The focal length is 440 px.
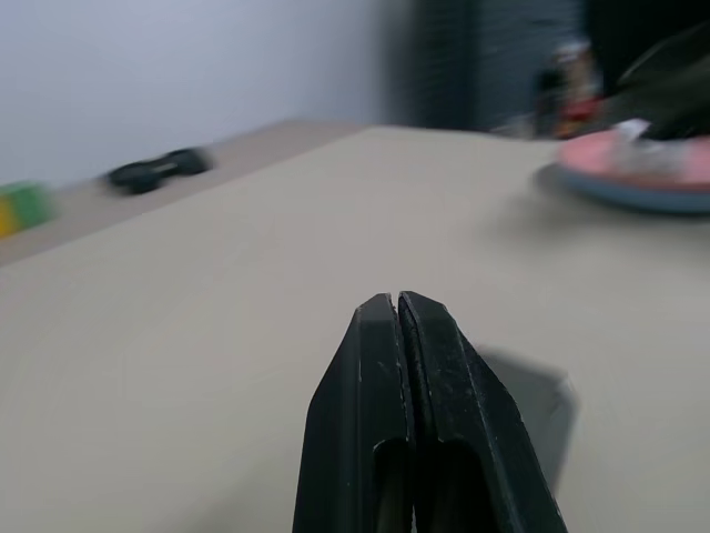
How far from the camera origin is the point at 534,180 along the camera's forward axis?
450mm

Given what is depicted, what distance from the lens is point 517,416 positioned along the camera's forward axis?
0.06 metres

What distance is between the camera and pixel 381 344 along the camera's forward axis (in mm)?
73

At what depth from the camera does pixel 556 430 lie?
0.16 metres

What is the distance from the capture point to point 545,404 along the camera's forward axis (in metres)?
0.17

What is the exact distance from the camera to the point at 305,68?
0.82 m

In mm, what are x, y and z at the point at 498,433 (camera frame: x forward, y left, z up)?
(60, -19, -23)

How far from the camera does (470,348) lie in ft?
0.24

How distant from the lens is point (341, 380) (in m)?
0.07

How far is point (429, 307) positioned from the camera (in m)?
0.08
